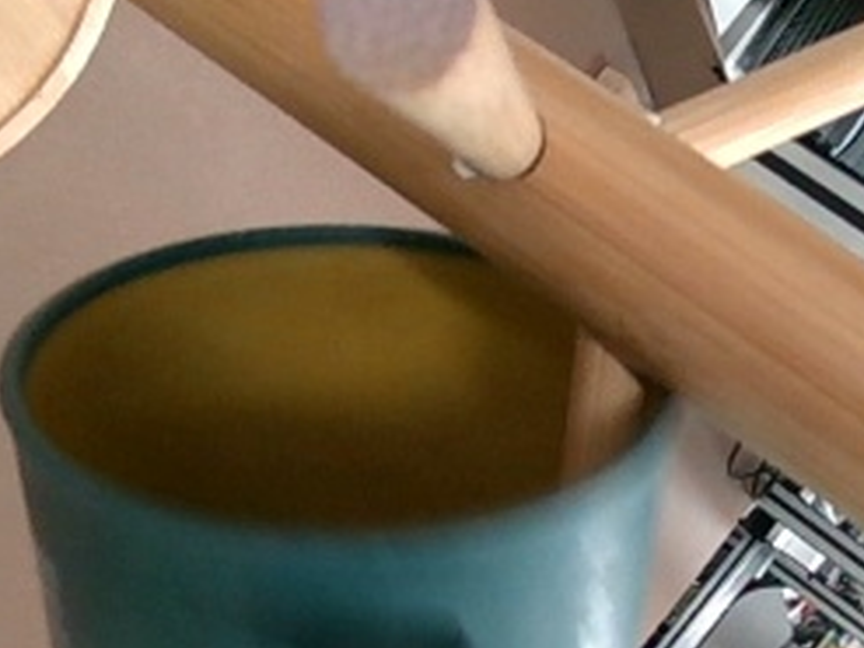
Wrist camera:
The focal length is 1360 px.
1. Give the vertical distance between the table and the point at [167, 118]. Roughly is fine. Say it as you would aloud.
zero centimetres
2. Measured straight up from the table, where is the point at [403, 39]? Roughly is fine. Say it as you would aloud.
twenty-three centimetres
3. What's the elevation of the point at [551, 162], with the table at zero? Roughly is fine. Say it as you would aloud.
twenty-three centimetres
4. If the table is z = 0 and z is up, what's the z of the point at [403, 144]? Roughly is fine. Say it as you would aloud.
twenty-one centimetres
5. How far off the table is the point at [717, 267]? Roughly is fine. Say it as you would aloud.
twenty-six centimetres
